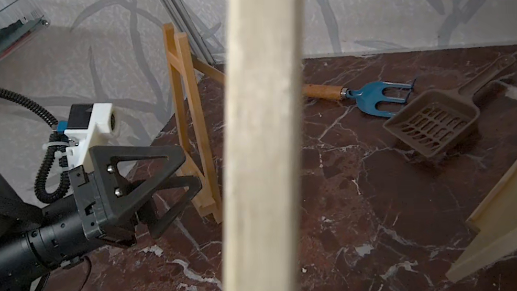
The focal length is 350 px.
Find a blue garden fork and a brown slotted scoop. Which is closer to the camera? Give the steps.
Blue garden fork: at (366, 97), depth ~ 59.2 cm
Brown slotted scoop: at (436, 119), depth ~ 50.8 cm
Depths: 50.8 < 59.2
Closer to the camera: brown slotted scoop
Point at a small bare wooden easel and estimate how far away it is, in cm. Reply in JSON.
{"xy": [181, 62], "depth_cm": 47.9}
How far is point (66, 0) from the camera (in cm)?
72.2
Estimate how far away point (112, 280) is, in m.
0.584
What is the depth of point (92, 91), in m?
0.778
